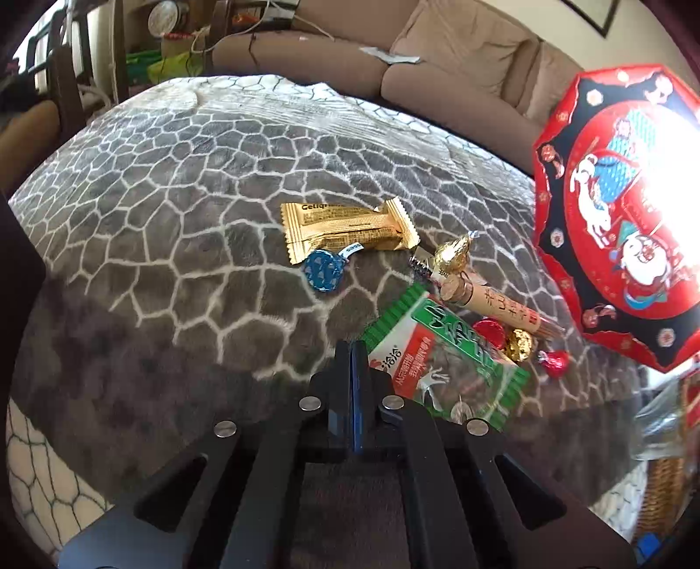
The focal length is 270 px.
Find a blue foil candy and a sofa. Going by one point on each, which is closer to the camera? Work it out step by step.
Blue foil candy: pixel (323, 272), depth ≈ 14.1 cm
Sofa: pixel (393, 65), depth ≈ 65.1 cm
Compare the depths: 14.1 < 65.1
Closer to the camera: blue foil candy
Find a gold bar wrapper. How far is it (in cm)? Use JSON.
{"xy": [345, 228], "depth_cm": 15.6}
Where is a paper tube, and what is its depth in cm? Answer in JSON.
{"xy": [494, 306], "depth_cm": 13.8}
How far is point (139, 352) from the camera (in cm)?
10.1
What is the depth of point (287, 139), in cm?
22.4
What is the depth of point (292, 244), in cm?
15.0
